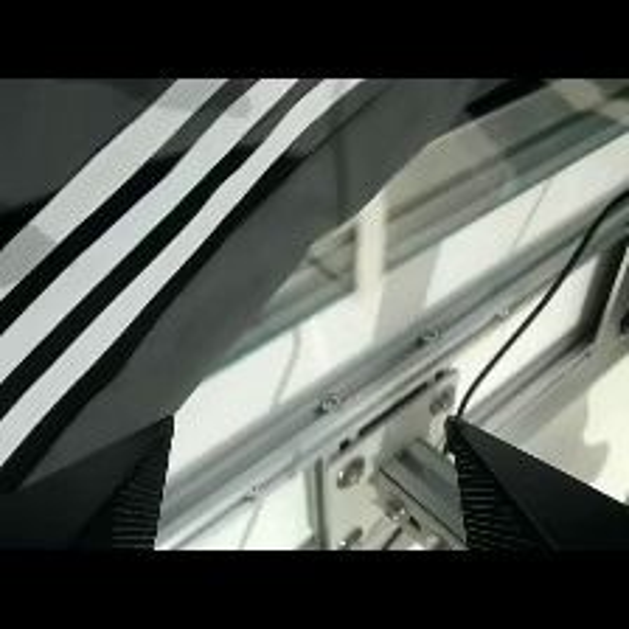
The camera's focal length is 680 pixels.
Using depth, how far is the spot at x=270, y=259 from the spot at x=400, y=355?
0.109m
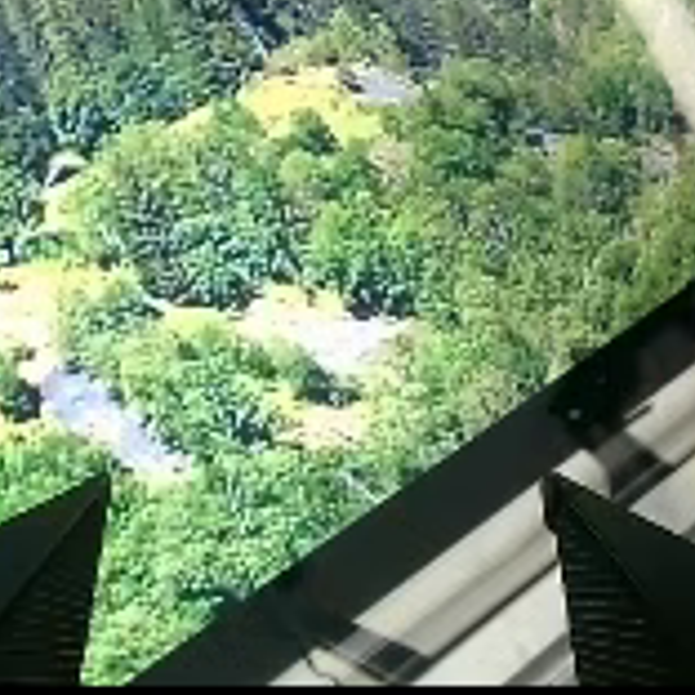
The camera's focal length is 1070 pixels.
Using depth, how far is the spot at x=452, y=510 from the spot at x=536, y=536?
0.038m
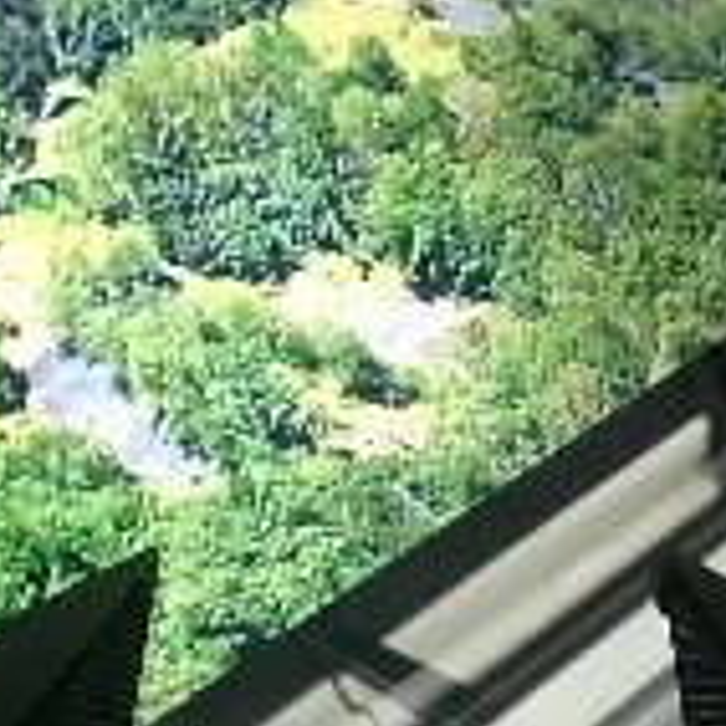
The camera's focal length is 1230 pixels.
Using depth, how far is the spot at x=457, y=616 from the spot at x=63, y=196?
0.186m
